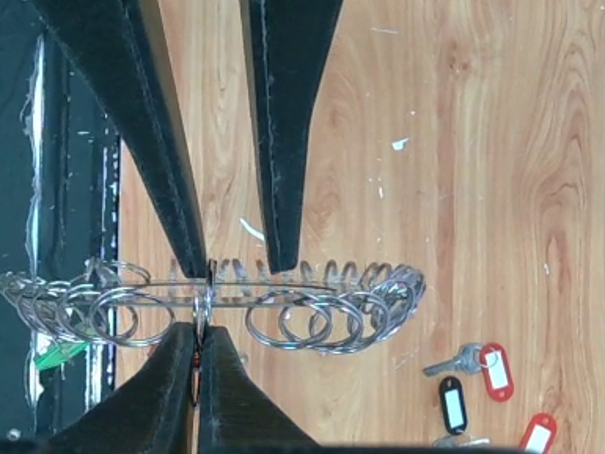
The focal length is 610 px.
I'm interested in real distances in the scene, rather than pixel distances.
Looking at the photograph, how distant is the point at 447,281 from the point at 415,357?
0.220ft

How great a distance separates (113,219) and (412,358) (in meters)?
0.268

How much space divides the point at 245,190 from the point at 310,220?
5.8cm

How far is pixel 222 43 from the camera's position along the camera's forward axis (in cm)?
49.9

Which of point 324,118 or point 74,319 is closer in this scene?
point 74,319

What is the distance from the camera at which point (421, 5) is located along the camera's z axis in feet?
1.729

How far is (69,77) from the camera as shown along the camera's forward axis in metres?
0.478

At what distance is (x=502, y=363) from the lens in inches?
20.41

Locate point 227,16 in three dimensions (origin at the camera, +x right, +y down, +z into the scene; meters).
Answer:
(-0.062, -0.170, 0.501)

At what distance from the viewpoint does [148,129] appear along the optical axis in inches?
4.34

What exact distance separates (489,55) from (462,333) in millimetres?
231

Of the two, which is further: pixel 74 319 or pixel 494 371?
pixel 494 371

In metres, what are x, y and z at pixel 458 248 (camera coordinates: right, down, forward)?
(0.126, 0.019, 0.520)

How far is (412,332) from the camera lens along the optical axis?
1.674 feet

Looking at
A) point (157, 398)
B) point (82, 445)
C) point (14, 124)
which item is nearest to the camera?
point (82, 445)

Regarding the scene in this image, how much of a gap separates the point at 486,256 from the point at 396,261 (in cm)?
7.5

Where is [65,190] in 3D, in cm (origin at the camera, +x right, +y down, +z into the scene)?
(-18.9, -2.9, 47.1)

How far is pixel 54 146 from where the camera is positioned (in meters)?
0.471

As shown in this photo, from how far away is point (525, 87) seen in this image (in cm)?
53.7

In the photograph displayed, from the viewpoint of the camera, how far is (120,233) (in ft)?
1.563

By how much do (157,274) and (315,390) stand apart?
15.8cm

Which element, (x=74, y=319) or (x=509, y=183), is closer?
(x=74, y=319)

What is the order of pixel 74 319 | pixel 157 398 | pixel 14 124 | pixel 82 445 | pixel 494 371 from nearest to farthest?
pixel 82 445, pixel 157 398, pixel 74 319, pixel 14 124, pixel 494 371
